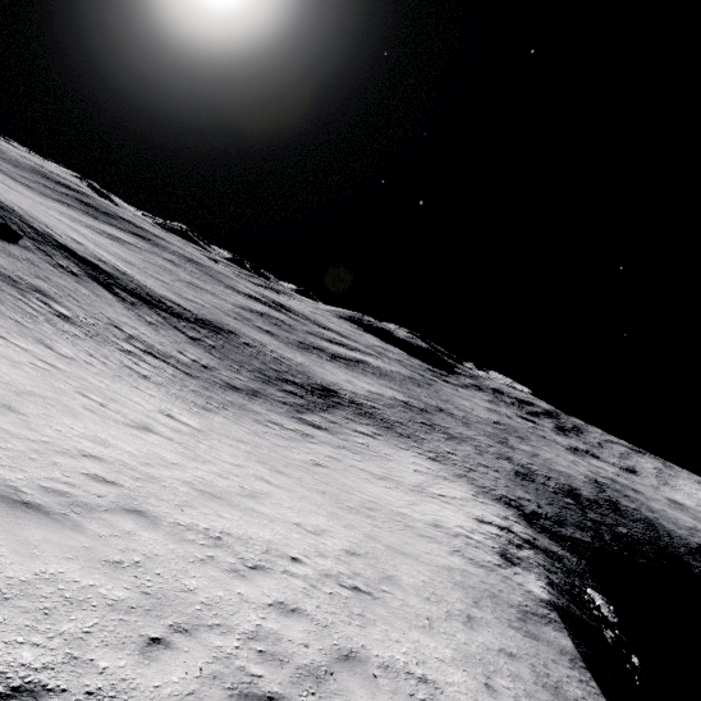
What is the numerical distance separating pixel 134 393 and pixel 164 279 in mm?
43236

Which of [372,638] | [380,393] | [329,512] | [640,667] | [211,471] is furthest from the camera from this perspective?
[380,393]

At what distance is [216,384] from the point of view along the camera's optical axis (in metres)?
27.3

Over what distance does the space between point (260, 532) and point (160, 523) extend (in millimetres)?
2404

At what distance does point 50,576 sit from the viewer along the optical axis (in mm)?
4567

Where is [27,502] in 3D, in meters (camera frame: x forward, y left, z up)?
(5.73, 4.39, -2.08)

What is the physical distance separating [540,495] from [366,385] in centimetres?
2643

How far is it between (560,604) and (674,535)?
1888 inches

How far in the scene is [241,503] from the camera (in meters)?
10.0

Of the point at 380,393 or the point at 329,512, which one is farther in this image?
the point at 380,393

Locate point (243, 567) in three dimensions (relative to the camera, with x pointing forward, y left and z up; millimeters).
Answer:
(6853, 1780, -3653)

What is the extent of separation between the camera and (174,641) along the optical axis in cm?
449

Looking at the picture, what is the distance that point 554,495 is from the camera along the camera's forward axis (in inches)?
1728

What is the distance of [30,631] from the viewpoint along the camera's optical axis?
3766mm

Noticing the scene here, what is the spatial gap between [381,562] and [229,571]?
17.3 ft

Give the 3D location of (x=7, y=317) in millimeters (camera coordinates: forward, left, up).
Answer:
(16443, 13220, 1199)

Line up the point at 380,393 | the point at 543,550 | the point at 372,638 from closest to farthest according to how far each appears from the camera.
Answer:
the point at 372,638 < the point at 543,550 < the point at 380,393

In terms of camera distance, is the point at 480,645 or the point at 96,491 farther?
the point at 480,645

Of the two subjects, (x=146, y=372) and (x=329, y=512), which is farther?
(x=146, y=372)

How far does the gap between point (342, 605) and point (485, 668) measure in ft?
10.3

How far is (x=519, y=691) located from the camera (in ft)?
24.5

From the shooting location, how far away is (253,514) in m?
9.69

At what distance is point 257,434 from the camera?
826 inches
